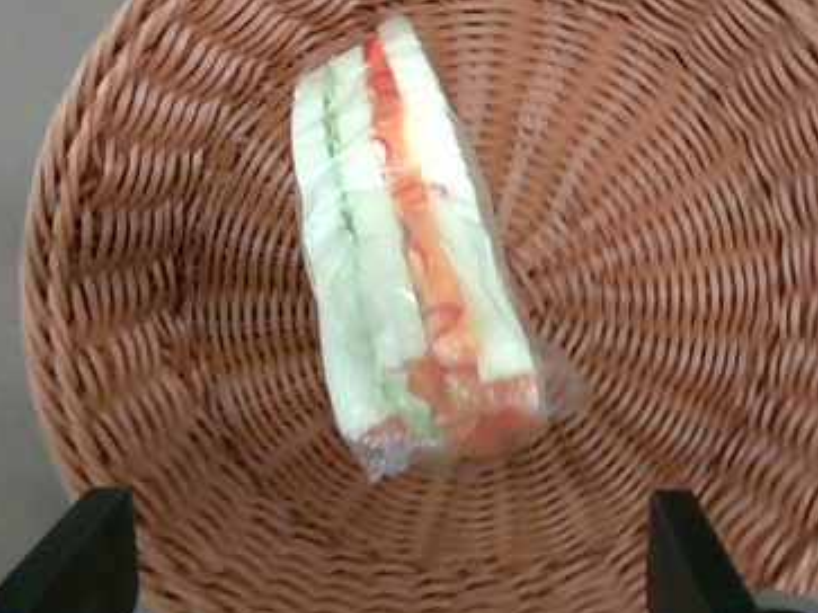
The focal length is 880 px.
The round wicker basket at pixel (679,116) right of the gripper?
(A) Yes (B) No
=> (A)
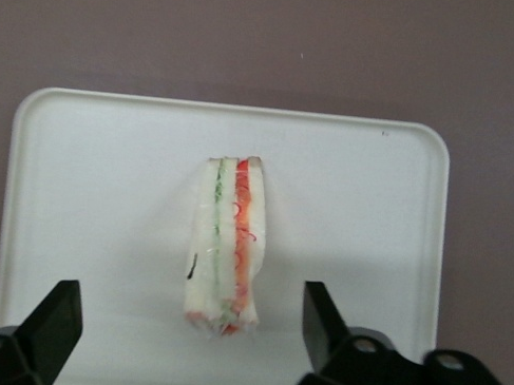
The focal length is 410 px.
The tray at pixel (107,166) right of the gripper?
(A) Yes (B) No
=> (B)
